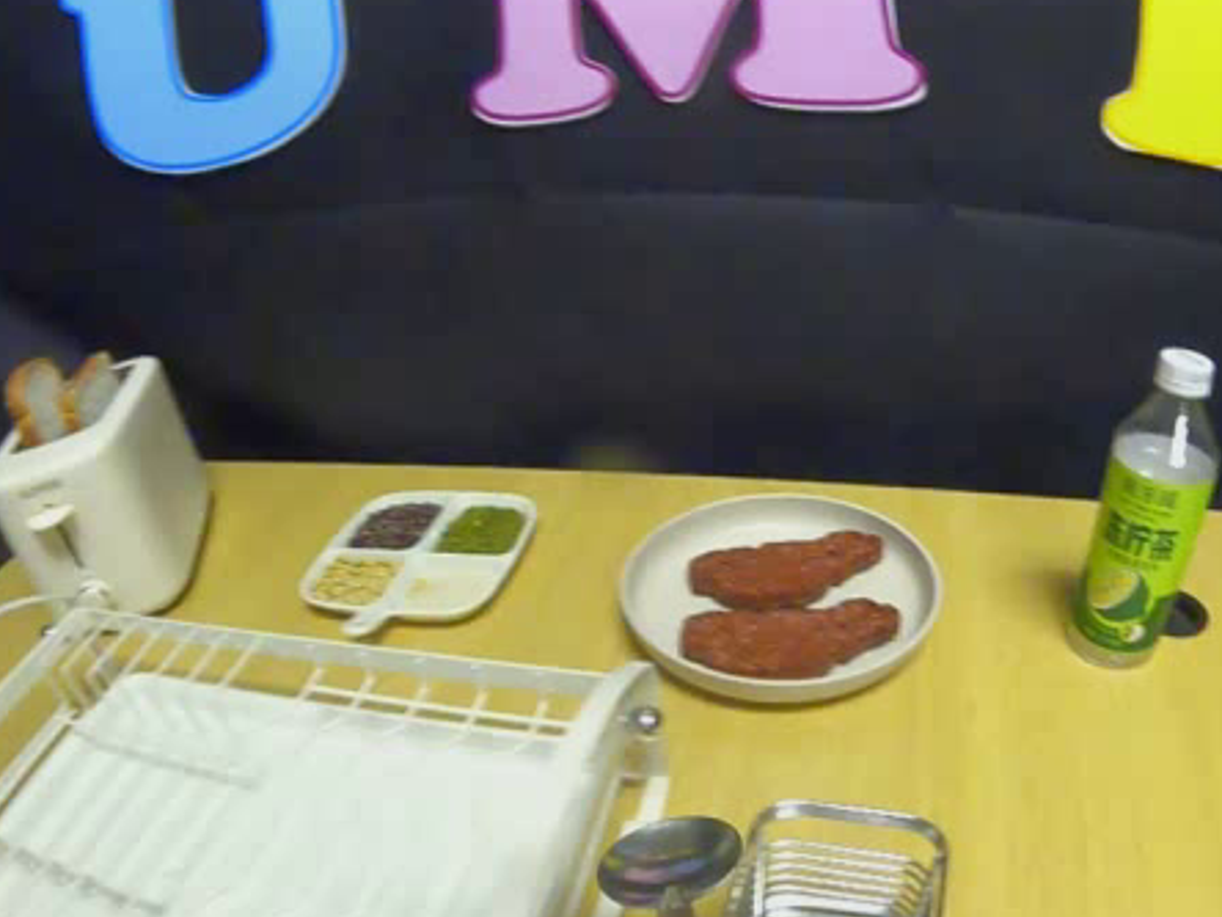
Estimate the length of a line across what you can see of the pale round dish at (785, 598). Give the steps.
True span: about 20.1 cm
Edge pixels: (623, 598), (939, 598)
Span in pixels = 939 - 623 = 316 px
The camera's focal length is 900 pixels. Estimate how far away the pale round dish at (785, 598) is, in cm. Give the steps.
Distance = focal length * true span / span in pixels = 900 * 20.1 / 316 = 57.2 cm
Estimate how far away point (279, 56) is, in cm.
57.6
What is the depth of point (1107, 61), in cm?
51.9
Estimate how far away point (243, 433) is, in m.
0.860
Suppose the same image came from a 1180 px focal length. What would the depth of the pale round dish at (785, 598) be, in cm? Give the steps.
Distance = focal length * true span / span in pixels = 1180 * 20.1 / 316 = 75.1 cm
